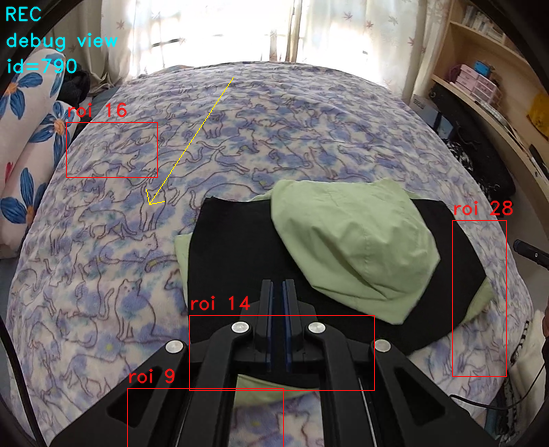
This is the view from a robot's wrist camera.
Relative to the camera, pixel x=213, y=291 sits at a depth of twenty-five centimetres.
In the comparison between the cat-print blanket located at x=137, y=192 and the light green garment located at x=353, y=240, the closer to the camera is the light green garment.
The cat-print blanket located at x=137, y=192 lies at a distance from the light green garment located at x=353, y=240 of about forty centimetres.
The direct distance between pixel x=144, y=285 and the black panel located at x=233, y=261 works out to fourteen centimetres.
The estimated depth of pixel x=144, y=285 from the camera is twenty-six centimetres.
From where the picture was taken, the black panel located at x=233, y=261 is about twenty-eight centimetres away.
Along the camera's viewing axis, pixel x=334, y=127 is fifty-three centimetres out.
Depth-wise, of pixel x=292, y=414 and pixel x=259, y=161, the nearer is pixel x=292, y=414.
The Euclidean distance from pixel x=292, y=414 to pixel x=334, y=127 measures sixty-four centimetres.
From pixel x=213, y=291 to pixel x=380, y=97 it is one hundred two centimetres.
